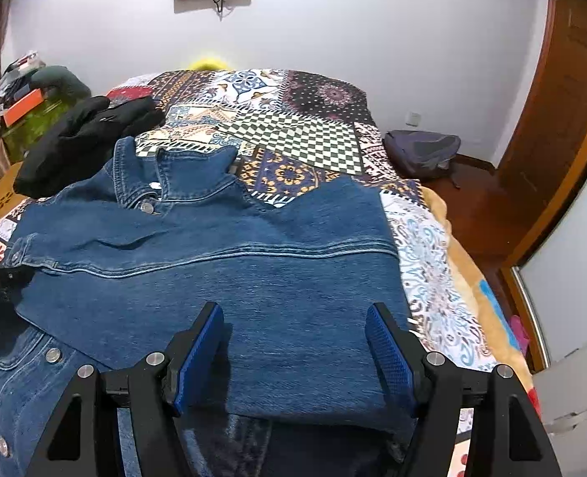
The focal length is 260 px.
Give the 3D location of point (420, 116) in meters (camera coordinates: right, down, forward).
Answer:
(0.806, -0.780, 1.356)

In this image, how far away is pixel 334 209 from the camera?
0.191 meters

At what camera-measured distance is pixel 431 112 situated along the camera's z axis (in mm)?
1323

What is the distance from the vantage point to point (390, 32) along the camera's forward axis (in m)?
0.964

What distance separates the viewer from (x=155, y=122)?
1.374 ft

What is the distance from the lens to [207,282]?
156 mm

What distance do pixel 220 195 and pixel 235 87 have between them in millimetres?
404

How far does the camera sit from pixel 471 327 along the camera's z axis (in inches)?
6.91

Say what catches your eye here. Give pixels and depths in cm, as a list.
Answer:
- bed (300,143): 46.9 cm
- jacket (258,268): 15.5 cm

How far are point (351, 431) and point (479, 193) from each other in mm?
1785

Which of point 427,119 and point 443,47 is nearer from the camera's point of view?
point 443,47

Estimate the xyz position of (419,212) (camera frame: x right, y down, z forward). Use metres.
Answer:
(0.145, -0.030, 0.270)

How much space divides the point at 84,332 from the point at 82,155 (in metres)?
0.302

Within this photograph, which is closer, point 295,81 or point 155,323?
point 155,323

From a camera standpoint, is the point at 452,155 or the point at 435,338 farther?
the point at 452,155

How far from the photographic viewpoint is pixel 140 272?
182 mm

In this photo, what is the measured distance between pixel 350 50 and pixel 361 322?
1439 mm

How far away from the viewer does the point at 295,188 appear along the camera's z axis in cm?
35.3
